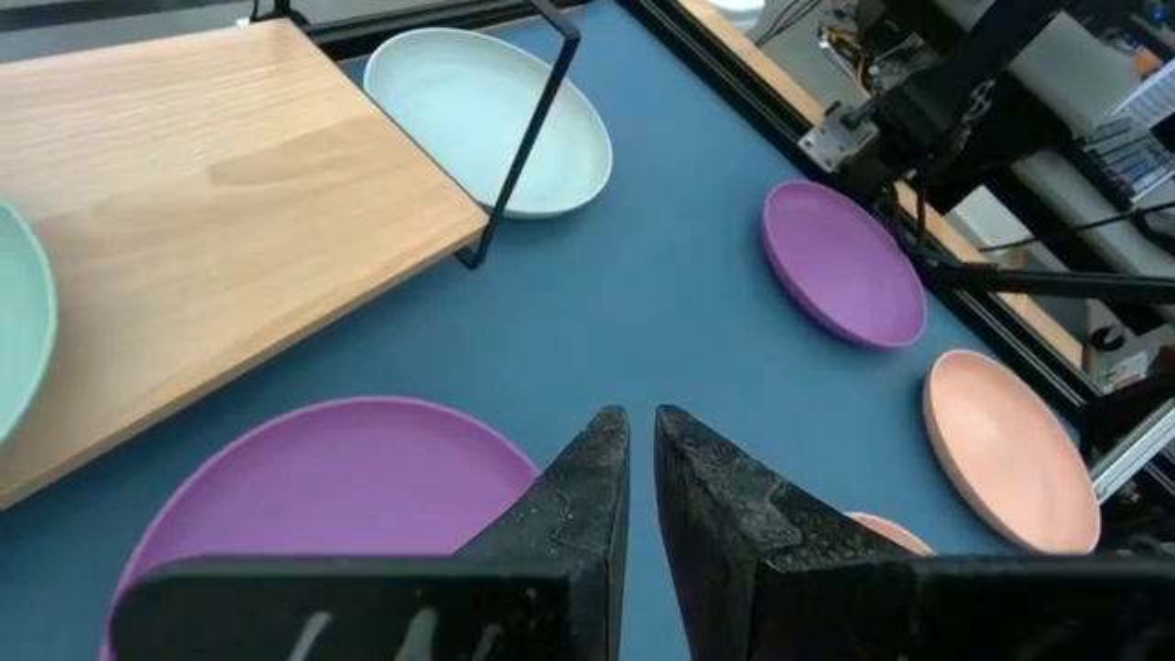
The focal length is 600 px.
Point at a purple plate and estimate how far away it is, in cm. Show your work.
Location: (841, 267)
Edge pixels: (769, 194), (915, 339)
Span in pixels = sqrt((915 - 769)**2 + (339 - 194)**2) = 206 px
Physical span ~ 19.3 cm
Depth = focal length * physical span / span in pixels = 600 * 19.3 / 206 = 56.2 cm
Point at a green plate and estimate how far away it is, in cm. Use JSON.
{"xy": [26, 276], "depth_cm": 23.2}
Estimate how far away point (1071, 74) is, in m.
0.816
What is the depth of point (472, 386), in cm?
35.3
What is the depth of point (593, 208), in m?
0.482
